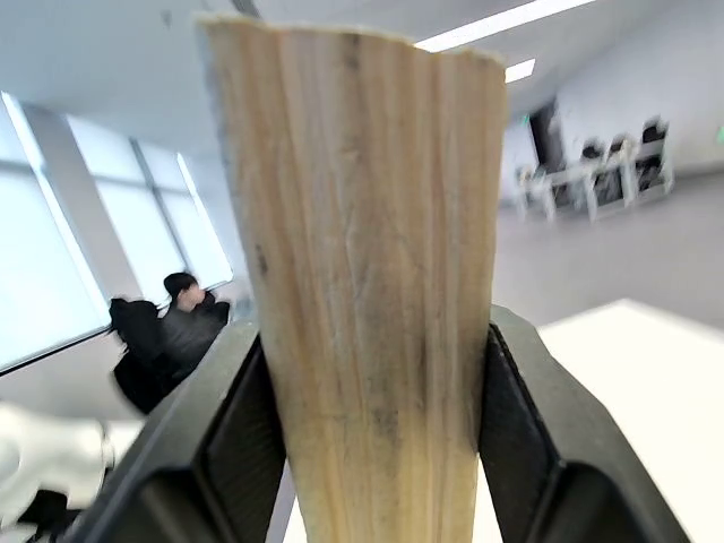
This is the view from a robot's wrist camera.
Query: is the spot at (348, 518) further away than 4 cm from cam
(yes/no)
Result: yes
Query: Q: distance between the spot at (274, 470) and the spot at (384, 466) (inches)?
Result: 0.9 in
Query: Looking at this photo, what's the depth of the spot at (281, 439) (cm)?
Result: 7.3 cm
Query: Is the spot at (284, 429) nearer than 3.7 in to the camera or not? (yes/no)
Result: yes
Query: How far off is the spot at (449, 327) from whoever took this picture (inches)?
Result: 2.6 in
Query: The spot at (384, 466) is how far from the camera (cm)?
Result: 7.5 cm
